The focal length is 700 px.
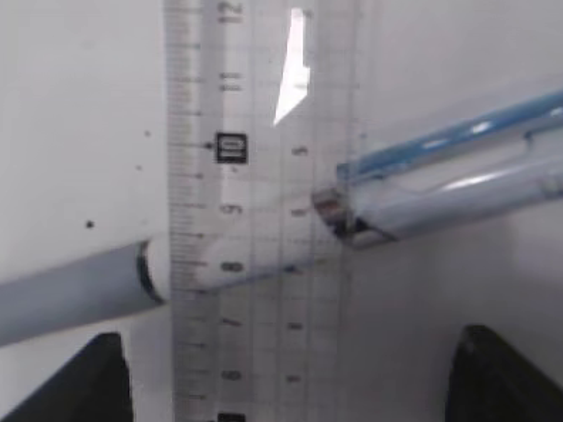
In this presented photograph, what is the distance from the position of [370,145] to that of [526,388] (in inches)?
1.79

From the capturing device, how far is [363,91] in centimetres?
11.6

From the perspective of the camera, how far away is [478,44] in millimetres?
111

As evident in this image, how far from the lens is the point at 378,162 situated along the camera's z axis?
0.379 feet

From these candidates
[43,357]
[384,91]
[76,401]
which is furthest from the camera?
[43,357]

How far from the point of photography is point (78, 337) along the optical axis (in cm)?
13.4

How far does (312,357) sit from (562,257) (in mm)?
46

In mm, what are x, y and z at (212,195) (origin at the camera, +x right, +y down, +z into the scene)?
(-12, -3, 123)

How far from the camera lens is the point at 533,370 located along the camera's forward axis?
0.099 metres

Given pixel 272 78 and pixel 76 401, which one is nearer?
pixel 76 401

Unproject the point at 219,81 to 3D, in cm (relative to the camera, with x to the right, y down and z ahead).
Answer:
(-1.1, -2.2, 12.0)

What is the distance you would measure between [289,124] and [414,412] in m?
0.056

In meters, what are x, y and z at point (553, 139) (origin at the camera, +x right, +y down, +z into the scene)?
(0.044, -0.011, 0.111)

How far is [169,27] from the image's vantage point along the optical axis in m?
0.119

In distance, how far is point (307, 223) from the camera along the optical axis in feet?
0.395

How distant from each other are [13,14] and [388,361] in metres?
0.090

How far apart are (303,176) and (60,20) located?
0.166ft

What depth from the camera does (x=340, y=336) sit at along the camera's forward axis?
0.408 ft

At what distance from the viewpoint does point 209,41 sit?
0.389ft

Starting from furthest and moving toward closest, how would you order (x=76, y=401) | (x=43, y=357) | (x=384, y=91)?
(x=43, y=357) > (x=384, y=91) > (x=76, y=401)

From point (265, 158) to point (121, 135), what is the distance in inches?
1.04

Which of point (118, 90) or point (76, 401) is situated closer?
point (76, 401)

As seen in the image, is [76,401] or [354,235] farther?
[354,235]
